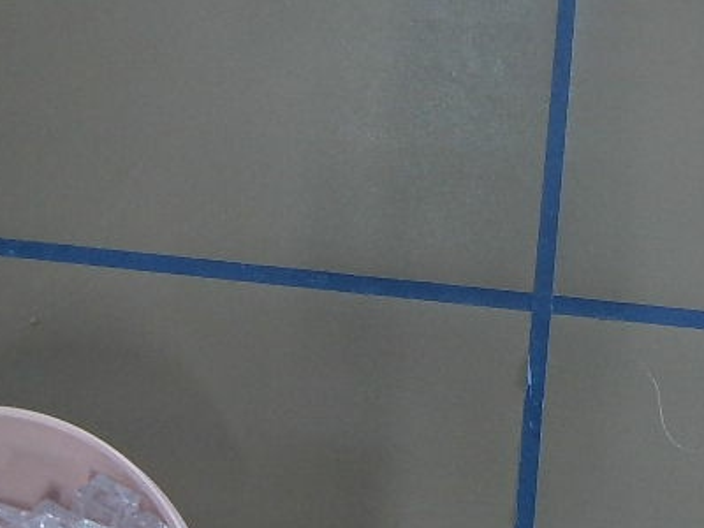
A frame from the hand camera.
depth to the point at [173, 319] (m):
0.446
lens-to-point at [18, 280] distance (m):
0.458
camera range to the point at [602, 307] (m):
0.427
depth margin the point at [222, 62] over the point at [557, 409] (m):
0.066
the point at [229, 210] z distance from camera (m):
0.459
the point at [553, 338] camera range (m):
0.425
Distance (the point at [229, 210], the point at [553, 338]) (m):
0.191
